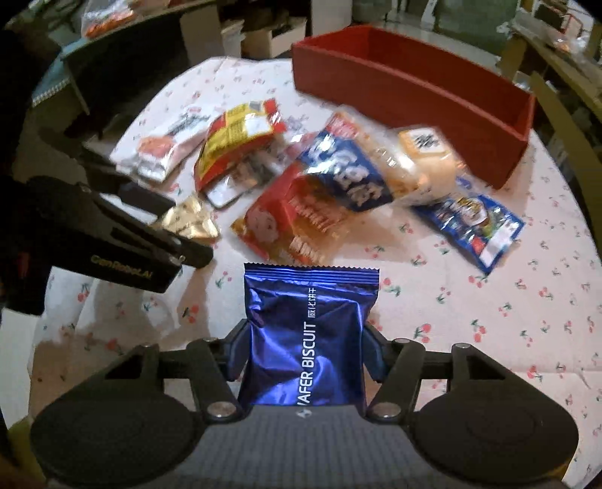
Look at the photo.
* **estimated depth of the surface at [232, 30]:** 21.0 inches
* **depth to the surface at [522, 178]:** 9.4 inches
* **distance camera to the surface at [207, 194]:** 8.8 inches
